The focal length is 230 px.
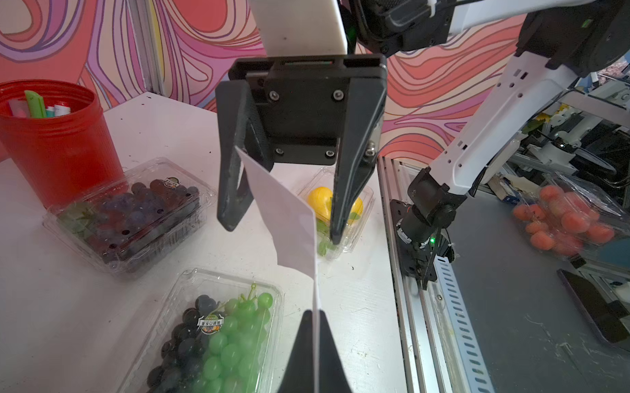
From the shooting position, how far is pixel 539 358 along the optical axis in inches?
14.89

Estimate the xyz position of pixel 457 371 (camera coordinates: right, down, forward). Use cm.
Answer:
(20.5, 23.6, 33.2)

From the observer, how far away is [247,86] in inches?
5.39

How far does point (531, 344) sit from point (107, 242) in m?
0.65

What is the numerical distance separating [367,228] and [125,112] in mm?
645

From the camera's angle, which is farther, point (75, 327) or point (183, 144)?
point (183, 144)

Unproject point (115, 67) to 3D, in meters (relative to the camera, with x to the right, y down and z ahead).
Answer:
(-0.506, -0.307, 0.571)

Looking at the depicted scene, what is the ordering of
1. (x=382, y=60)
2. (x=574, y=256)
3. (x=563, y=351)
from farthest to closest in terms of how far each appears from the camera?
(x=574, y=256) > (x=563, y=351) > (x=382, y=60)

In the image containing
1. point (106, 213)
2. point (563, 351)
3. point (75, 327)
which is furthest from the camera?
point (563, 351)

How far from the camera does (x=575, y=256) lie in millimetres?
574

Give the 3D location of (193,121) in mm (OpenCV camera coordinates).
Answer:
(-326, -188, 609)

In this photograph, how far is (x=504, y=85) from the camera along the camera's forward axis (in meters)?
0.32

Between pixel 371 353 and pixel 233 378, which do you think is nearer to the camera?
pixel 233 378

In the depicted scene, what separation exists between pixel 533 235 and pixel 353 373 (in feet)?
1.95

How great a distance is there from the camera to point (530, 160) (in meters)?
1.02

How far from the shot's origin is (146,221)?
0.978ft

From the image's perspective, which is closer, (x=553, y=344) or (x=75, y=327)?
(x=75, y=327)

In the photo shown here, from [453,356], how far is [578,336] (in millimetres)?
291

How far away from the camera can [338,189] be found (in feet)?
0.37

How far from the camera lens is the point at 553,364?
1.236 ft

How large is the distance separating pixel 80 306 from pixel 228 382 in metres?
0.21

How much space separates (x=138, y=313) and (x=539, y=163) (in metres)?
1.44

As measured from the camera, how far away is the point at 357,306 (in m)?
0.36
